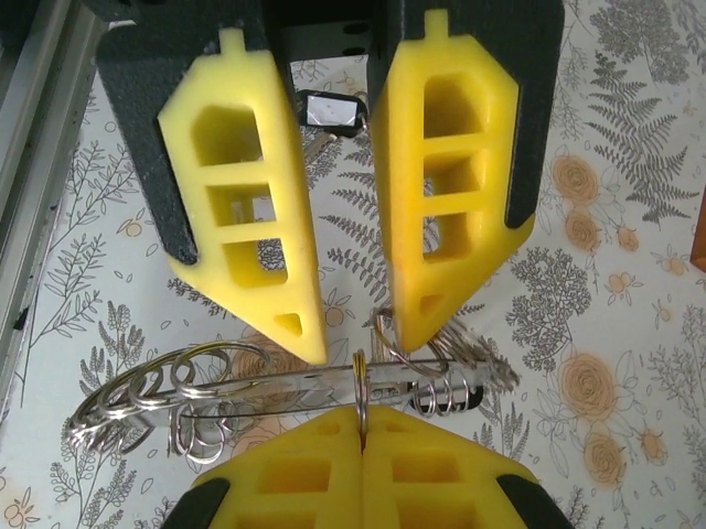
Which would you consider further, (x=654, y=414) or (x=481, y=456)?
(x=654, y=414)

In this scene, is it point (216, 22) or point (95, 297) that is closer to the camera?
point (216, 22)

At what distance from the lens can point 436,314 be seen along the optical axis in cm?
8.9

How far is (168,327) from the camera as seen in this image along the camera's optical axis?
0.213m

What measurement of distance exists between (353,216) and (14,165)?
0.182 metres

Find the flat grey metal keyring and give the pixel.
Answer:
(299, 386)

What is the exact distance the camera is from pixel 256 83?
68mm

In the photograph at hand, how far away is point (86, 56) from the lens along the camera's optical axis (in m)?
0.252

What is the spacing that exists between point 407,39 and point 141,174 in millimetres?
49

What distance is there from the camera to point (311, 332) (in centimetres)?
8.8

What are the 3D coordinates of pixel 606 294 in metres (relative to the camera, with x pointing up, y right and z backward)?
(-0.021, 0.169, -0.290)

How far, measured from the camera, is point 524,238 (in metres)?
0.084

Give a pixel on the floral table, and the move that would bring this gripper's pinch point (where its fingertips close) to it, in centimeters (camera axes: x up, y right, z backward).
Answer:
[618,365], offset (-3.0, 16.8, -18.2)

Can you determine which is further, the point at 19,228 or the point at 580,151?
the point at 580,151

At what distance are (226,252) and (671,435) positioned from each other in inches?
12.36

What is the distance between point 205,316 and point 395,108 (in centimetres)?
17.7

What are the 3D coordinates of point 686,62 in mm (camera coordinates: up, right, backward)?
(187, 305, -394)

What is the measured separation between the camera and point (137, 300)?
21.3 cm

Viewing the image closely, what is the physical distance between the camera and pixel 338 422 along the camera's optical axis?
82mm
